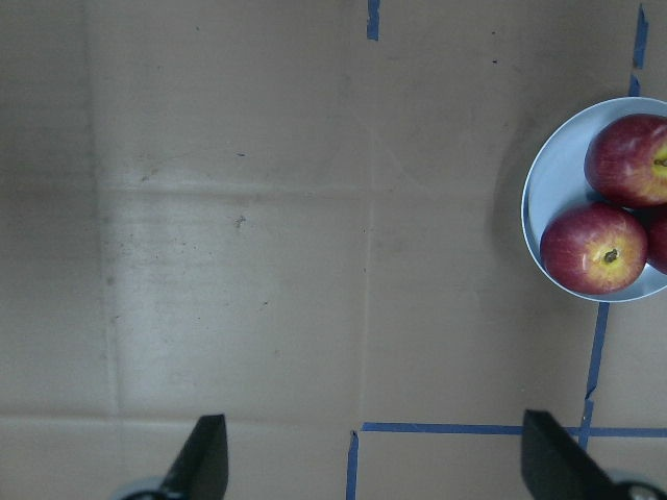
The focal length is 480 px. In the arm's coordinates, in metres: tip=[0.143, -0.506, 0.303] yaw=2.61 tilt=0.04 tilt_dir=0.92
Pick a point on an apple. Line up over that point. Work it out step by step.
Apple: pixel (594, 245)
Where the gripper would land: (351, 267)
Offset right in the picture ≈ 0.195 m
Offset up in the picture ≈ 0.028 m
Picture right, in the arm's axes = (cos(yaw), sin(yaw)) = (cos(2.61), sin(2.61)) = (-0.862, 0.507)
Picture up, in the arm's axes = (-sin(yaw), cos(yaw)) = (-0.507, -0.862)
Move = offset right × picture right + offset up × picture up = 0.195 × (-0.862, 0.507) + 0.028 × (-0.507, -0.862) = (-0.182, 0.075) m
New position = tip + move = (0.143, -0.506) + (-0.182, 0.075) = (-0.039, -0.431) m
Length of the move = √((-0.182)² + 0.075²) = 0.197 m
Lined up before the move (within 0.02 m)? 0.197 ≥ 0.02, so no
